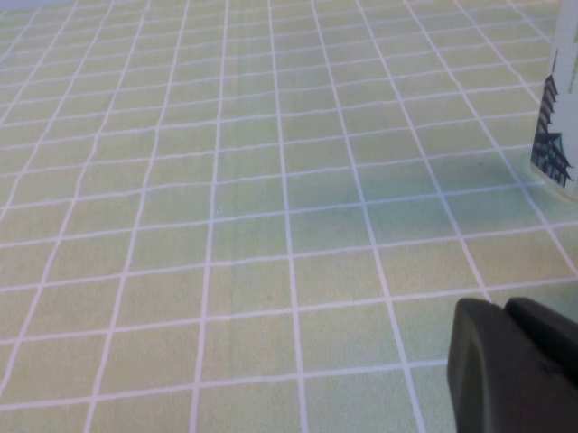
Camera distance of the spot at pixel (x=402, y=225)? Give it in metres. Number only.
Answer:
0.310
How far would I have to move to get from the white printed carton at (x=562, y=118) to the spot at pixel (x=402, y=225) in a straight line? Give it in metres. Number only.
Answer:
0.102
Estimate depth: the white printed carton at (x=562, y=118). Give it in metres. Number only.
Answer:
0.296
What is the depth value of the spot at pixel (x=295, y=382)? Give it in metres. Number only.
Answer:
0.242
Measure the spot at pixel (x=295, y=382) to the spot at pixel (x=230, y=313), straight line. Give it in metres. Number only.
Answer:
0.053
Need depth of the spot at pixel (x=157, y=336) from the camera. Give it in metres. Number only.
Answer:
0.270
